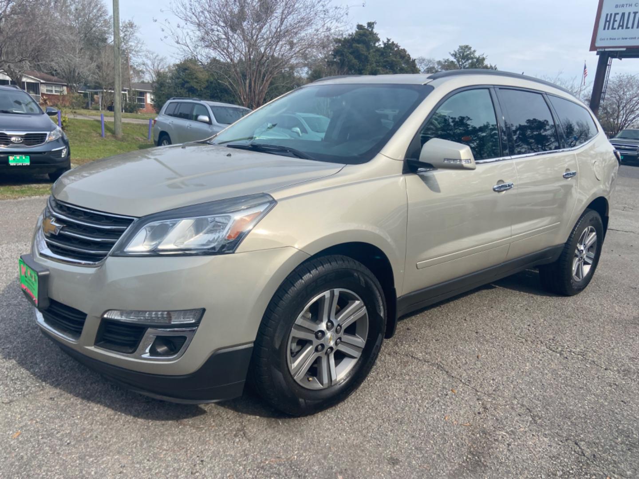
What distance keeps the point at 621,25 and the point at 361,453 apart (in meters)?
37.7

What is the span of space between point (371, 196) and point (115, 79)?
1695 centimetres

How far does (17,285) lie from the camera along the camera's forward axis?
416 cm

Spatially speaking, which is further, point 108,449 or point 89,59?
point 89,59

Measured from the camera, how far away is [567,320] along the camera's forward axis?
429cm

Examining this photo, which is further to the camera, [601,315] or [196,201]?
[601,315]

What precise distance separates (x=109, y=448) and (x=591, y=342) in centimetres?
333

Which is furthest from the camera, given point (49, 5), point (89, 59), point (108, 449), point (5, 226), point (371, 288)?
point (89, 59)

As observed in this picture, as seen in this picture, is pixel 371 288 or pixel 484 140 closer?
pixel 371 288

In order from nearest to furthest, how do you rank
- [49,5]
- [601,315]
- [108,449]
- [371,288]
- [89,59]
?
[108,449] < [371,288] < [601,315] < [49,5] < [89,59]

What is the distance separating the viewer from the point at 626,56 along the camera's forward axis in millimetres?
33750

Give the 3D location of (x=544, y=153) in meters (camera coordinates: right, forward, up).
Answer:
(1.77, 4.15, 0.68)

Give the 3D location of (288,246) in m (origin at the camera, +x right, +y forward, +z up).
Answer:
(-0.14, 2.41, -0.03)

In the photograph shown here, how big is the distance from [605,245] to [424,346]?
489 centimetres

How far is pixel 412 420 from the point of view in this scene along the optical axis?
275cm

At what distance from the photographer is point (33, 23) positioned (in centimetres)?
1981

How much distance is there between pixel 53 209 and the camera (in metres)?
2.81

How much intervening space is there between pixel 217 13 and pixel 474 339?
629 inches

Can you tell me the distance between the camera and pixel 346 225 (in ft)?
8.76

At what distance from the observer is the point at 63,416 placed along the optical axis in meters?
2.58

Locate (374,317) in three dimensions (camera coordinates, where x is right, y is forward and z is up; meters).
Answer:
(0.31, 2.93, -0.43)

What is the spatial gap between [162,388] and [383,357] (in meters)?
1.56

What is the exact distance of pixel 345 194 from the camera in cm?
272
